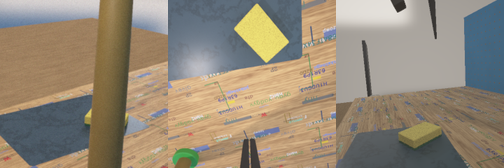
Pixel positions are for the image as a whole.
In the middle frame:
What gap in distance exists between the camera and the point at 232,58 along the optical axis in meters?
0.364

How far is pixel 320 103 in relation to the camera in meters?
0.431

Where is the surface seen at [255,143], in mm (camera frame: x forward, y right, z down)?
(99, 2, 43)

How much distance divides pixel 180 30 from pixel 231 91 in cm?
20.3

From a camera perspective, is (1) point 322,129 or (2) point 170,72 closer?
(2) point 170,72

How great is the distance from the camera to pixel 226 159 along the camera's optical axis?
52.1cm

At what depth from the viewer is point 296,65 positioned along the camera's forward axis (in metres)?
0.378

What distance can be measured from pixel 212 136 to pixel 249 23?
380 mm

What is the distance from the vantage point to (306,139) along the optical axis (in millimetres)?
491

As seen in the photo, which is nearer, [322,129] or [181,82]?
[181,82]

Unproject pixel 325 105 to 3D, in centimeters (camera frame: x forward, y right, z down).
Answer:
(43.5, 23.1, 6.8)

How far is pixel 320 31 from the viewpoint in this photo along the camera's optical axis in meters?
0.345

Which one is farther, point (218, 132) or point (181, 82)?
point (218, 132)

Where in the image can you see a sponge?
(261,33)

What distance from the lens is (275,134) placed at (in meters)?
0.478

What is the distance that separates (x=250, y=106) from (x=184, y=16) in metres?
0.296

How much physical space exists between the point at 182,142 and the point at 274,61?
1.370ft

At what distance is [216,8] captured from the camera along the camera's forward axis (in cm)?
31.6
